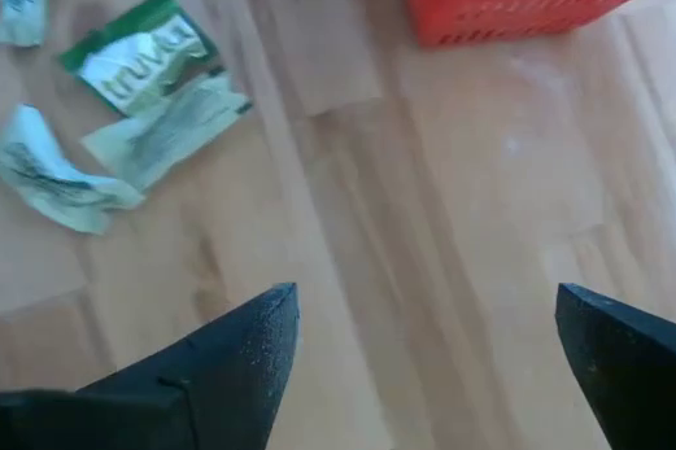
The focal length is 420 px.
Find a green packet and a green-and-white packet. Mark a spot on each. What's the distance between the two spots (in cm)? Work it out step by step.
Green packet: at (131, 57), depth ≈ 16.8 cm
Green-and-white packet: at (18, 30), depth ≈ 16.8 cm
Difference in the image plane ≈ 4.6 cm
Depth difference = 16.8 − 16.8 = 0.0 cm
Straight-line distance = √(difference in the image plane² + depth difference²) = √(4.6² + 0.0²) = 4.6 cm
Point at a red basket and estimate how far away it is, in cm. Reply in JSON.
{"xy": [457, 17], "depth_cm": 16.7}
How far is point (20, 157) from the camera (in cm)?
15.8
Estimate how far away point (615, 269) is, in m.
0.194
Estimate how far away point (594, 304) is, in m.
0.091
